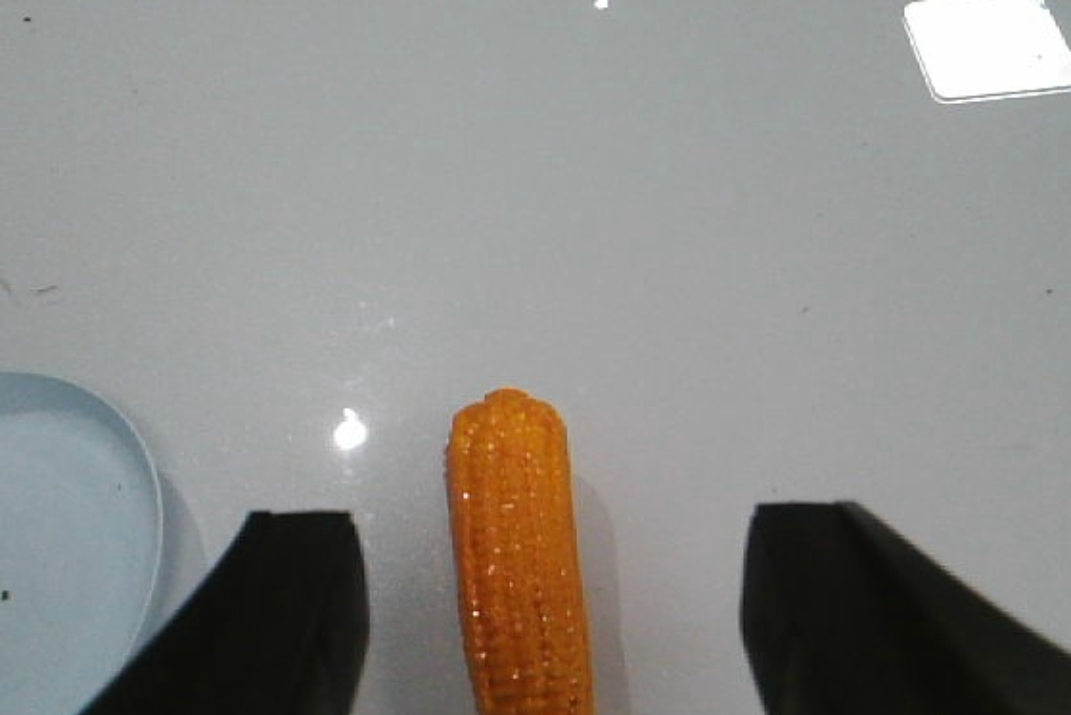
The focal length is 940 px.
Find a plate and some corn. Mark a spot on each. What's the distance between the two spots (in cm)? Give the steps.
Plate: pixel (41, 478), depth ~ 38.9 cm
Corn: pixel (508, 459), depth ~ 32.8 cm
Difference in the image plane ~ 19.3 cm
Depth difference = 38.9 - 32.8 = 6.1 cm
Distance = sqrt(difference in the image plane**2 + depth difference**2) = sqrt(19.3**2 + 6.1**2) = 20.2 cm
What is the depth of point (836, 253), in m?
0.416
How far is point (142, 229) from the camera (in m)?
0.464
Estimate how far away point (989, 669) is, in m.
0.079
